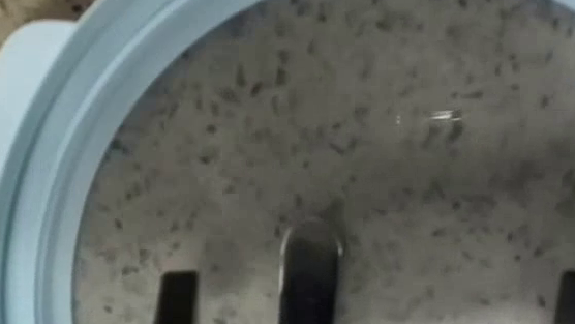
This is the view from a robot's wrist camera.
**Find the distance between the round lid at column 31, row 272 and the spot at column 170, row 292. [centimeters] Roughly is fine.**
4

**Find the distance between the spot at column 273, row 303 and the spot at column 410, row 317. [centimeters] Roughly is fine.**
3

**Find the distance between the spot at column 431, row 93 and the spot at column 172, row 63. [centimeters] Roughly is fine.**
6

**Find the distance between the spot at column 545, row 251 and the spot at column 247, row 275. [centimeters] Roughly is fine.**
7

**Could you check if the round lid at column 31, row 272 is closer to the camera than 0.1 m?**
No.

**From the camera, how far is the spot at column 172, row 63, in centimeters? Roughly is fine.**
18

